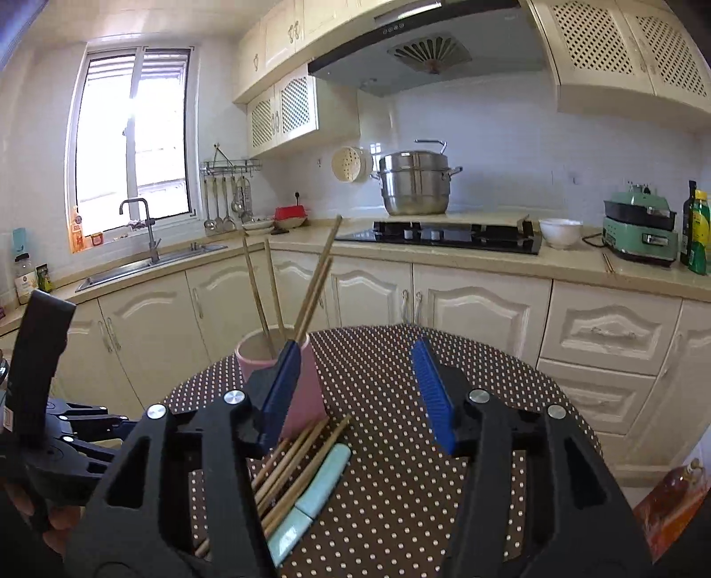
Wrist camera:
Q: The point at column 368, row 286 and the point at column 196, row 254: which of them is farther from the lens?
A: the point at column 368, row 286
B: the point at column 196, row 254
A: B: the point at column 196, row 254
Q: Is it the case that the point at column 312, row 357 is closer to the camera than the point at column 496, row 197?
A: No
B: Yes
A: B: Yes
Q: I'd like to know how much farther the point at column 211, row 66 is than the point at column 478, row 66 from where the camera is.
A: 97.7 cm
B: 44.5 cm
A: B: 44.5 cm
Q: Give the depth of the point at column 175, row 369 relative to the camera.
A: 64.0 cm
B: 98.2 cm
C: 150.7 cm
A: B: 98.2 cm
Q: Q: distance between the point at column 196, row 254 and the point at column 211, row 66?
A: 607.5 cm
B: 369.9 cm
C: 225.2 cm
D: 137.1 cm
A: D: 137.1 cm
